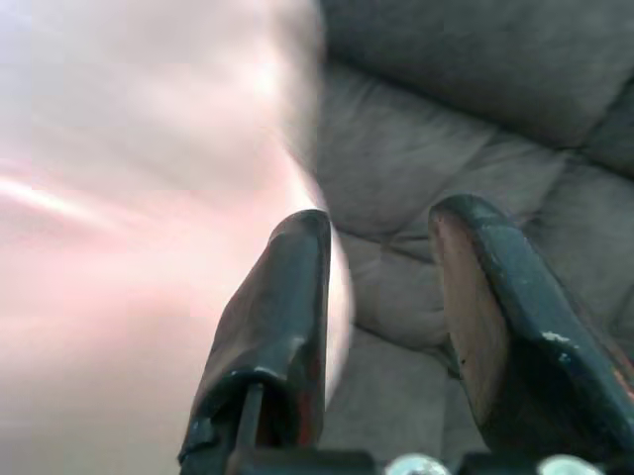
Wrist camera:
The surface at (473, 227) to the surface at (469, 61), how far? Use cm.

44 cm or so.

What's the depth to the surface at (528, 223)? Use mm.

Roughly 511 mm from the viewpoint.

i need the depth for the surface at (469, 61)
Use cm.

Estimated at 44 cm.

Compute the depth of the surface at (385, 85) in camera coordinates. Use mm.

Close to 491 mm.

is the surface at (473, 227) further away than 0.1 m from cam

Nope.

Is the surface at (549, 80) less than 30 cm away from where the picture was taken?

Nope.

